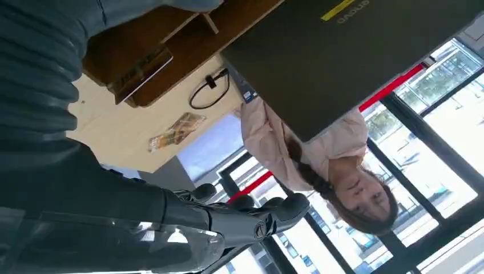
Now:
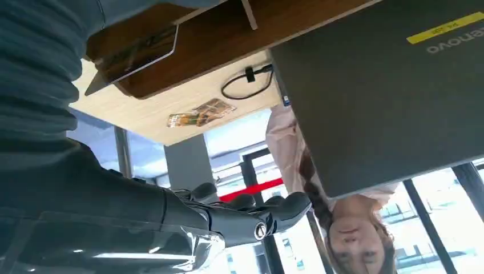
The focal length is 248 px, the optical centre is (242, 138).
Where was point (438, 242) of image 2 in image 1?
[416, 193]
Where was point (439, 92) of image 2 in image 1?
[354, 47]
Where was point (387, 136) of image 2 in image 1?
[330, 87]
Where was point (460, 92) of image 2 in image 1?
[366, 43]
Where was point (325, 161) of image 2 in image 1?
[294, 119]
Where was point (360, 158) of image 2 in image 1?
[317, 108]
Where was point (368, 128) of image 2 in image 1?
[316, 86]
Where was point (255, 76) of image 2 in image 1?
[216, 82]
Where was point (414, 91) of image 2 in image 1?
[338, 52]
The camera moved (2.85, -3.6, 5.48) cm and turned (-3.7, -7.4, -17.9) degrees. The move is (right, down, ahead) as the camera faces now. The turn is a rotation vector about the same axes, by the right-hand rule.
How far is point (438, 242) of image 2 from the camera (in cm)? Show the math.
Match in image 1: (416, 193)
Lens distortion: small
Without the rotation = (416, 193) rotated by (3.7, 7.4, 17.9) degrees = (438, 241)
Disparity in y = 241 - 242 = -1 px, too small to triangulate
Depth ~ 265.3 cm
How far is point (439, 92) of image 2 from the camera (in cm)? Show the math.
Match in image 1: (354, 47)
Lens distortion: small
Without the rotation = (354, 47) rotated by (3.7, 7.4, 17.9) degrees = (426, 69)
Disparity in y = 69 - 92 = -23 px
Pixels from centre = 69 - 138 = -69 px
Depth = (focal length * move down - pixels from centre * move ahead) / disparity = (248 * (-3.6) - (-69) * 5.48) / (-23) = (-892.8 - (-378.12)) / (-23) = -514.68 / (-23) = 22.4 cm
